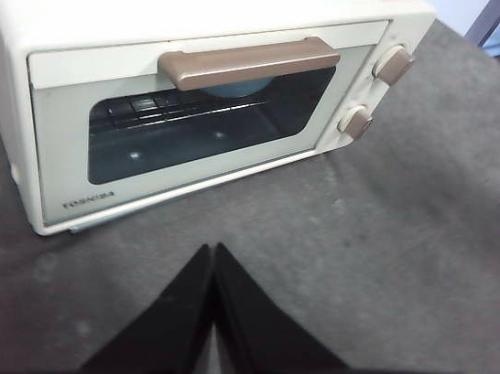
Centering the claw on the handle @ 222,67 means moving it zero centimetres to the right and three centimetres up.
